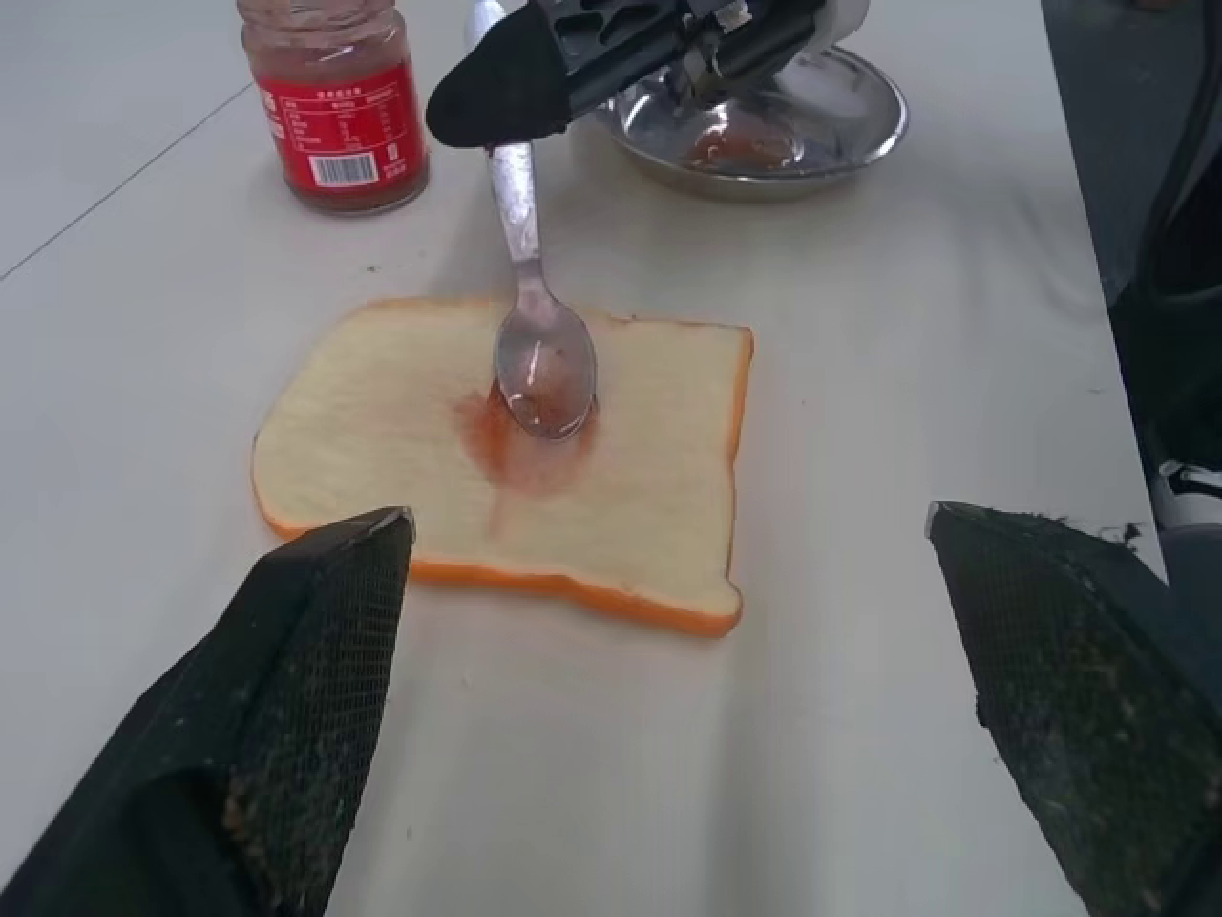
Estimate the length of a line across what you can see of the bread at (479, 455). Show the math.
True size ≈ 14.3 cm
Edges: (261, 433), (732, 482)
Size in pixels = √((732 - 261)² + (482 - 433)²) = 474 px
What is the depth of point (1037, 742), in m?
0.077
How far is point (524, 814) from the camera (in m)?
0.165
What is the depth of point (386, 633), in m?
0.092
